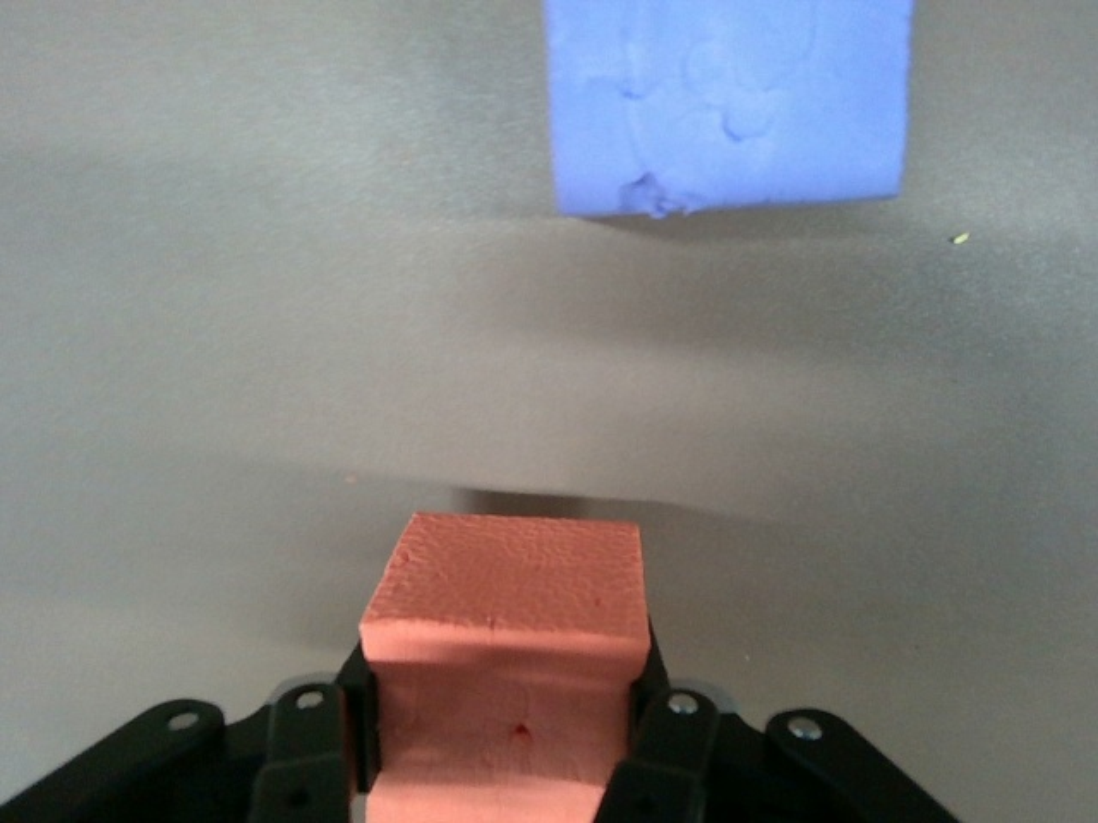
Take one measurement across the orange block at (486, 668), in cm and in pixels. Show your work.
Physical span: about 5.2 cm
Edge pixels: (374, 668), (640, 668)
Span in the image = 640 - 374 = 266 px
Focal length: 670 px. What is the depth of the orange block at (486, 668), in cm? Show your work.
Depth = focal length * physical span / span in the image = 670 * 5.2 / 266 = 13.1 cm
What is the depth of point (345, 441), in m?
0.204
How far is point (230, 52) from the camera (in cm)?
17.5
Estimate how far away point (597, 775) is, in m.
0.134
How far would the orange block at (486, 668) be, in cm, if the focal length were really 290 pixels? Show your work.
Depth = focal length * physical span / span in the image = 290 * 5.2 / 266 = 5.7 cm
